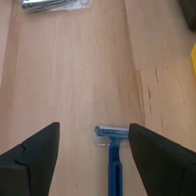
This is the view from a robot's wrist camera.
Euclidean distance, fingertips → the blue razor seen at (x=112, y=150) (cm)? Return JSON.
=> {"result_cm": 5.4}
